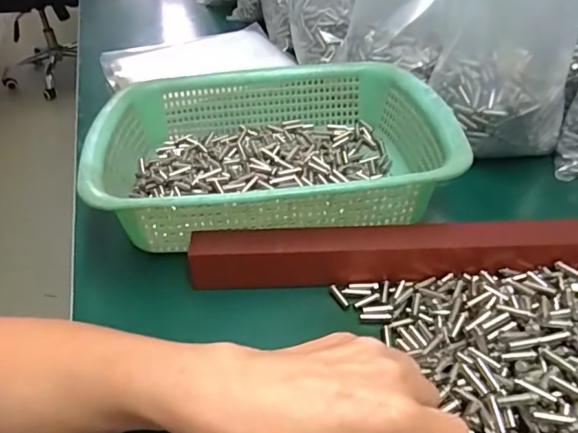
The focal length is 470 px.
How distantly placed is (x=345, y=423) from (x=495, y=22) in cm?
40.9

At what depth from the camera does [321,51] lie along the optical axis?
2.061 ft

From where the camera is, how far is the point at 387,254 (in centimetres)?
34.9

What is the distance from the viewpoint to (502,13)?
44.6 cm

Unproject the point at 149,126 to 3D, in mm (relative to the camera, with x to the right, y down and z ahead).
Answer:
(-147, -94, 483)

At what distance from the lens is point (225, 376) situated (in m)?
0.23

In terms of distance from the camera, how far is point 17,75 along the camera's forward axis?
2.43m

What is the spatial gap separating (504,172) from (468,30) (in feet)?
0.49

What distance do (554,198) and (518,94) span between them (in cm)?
12.3

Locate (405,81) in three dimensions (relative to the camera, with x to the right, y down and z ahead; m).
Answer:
(0.111, -0.130, 0.453)

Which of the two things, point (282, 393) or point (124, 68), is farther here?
point (124, 68)

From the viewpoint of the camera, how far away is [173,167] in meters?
0.44

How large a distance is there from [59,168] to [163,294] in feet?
5.72

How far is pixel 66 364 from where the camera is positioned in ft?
0.82

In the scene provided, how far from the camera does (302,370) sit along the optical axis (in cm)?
22.8

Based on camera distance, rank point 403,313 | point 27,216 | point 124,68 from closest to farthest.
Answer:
point 403,313 → point 124,68 → point 27,216

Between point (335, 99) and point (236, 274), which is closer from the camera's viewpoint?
point (236, 274)

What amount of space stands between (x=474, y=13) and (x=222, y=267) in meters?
0.35

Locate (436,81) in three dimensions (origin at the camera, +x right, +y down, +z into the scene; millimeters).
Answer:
(147, -136, 475)

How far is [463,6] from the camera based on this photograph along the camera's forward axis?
471mm

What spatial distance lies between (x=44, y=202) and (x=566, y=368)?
1.93m

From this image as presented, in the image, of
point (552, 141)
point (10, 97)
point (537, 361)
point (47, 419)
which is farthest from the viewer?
point (10, 97)
